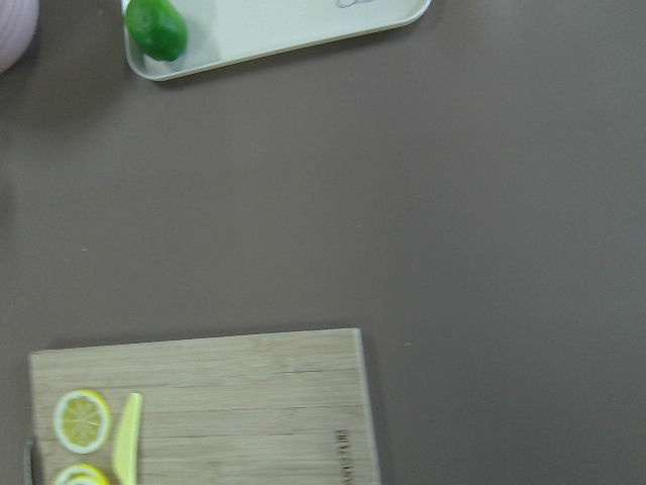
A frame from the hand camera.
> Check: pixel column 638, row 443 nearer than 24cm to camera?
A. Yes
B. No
B
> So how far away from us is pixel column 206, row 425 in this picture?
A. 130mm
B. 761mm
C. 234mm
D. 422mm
D
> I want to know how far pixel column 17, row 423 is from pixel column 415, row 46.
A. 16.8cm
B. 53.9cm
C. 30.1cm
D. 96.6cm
B
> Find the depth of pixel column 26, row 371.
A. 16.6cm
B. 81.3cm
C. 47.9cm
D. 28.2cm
C
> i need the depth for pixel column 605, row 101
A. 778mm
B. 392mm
B
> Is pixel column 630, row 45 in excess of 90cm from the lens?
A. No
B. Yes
A
